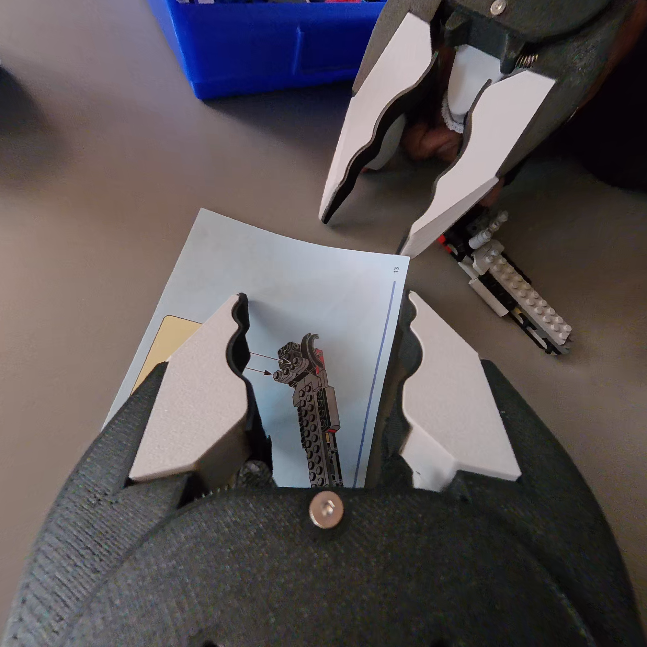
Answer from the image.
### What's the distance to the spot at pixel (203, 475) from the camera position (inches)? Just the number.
2.5

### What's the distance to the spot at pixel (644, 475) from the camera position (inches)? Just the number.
7.7

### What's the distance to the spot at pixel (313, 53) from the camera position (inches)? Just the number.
6.4

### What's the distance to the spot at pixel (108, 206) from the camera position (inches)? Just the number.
5.8

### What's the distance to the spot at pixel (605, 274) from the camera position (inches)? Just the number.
9.5

